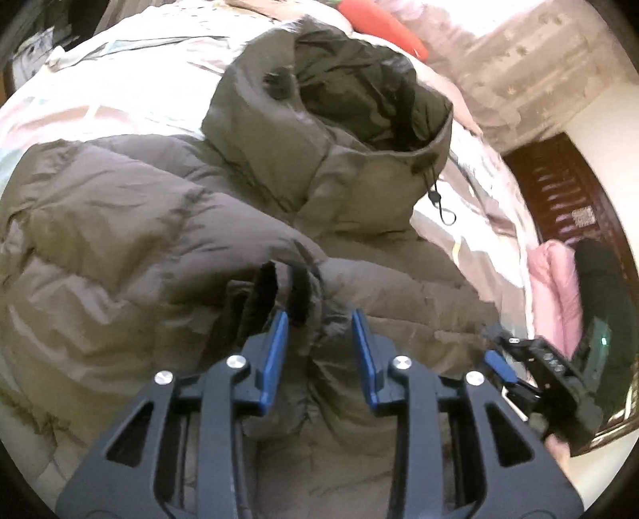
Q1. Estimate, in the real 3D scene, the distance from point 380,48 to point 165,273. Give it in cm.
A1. ~35.2 cm.

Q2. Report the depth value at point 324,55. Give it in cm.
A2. ~23.0 cm.

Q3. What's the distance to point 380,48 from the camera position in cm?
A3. ~23.6 cm.

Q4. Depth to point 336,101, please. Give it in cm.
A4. ~27.2 cm.

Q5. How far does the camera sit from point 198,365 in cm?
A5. ~11.7 cm.

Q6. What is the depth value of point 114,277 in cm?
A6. ~10.0 cm.

